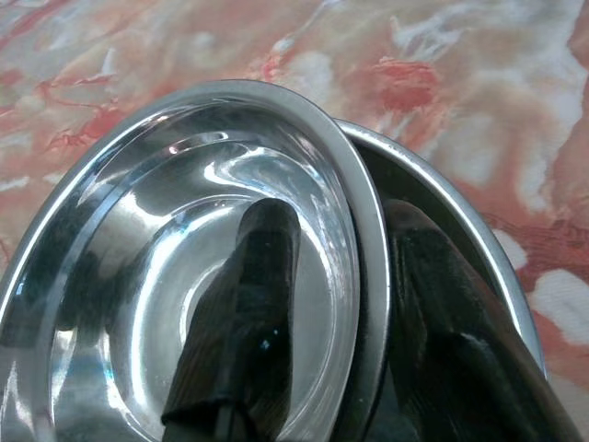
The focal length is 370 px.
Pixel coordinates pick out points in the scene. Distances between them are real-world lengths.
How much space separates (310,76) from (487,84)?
0.308 feet

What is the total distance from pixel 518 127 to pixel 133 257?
0.178 metres

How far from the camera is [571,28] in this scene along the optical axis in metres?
0.188

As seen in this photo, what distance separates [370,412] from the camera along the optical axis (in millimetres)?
63

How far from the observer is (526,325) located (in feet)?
0.305

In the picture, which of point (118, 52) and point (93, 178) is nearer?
point (93, 178)

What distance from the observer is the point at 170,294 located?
6.05 inches

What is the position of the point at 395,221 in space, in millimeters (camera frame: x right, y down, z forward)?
(21, 1, 77)

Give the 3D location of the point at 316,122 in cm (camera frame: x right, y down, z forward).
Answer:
(0.6, -2.5, 9.9)

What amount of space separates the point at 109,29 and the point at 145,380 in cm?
29.7

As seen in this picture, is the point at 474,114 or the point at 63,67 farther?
the point at 63,67

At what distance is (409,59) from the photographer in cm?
20.5

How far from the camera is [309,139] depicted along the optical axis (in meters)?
0.101

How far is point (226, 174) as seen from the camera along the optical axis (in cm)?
14.8

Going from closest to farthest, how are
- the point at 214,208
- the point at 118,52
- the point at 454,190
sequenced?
the point at 454,190, the point at 214,208, the point at 118,52

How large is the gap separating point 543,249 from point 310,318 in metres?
0.089

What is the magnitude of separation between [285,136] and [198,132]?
0.136ft

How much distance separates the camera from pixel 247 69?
23.5 cm

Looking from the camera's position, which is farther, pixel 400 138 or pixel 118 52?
pixel 118 52

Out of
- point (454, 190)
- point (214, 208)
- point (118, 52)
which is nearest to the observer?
point (454, 190)

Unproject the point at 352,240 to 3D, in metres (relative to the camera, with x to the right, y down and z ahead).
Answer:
(0.012, 0.005, 0.077)

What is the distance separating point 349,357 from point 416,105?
0.154 metres

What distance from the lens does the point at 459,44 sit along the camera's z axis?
201 mm
